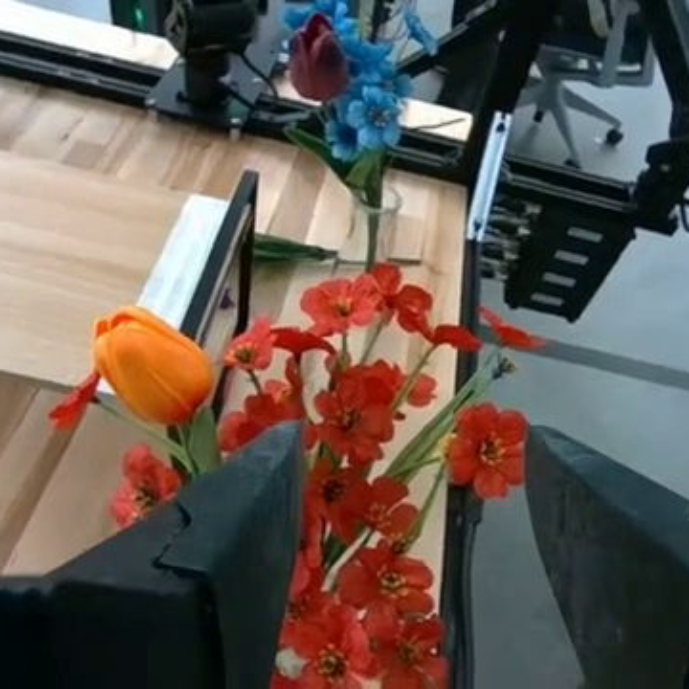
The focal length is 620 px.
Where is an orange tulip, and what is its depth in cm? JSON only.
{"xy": [155, 366], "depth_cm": 20.5}
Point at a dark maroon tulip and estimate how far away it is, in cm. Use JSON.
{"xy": [316, 54], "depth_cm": 36.5}
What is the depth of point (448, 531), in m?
0.505
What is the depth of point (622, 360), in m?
1.799
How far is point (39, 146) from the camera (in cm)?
71.5
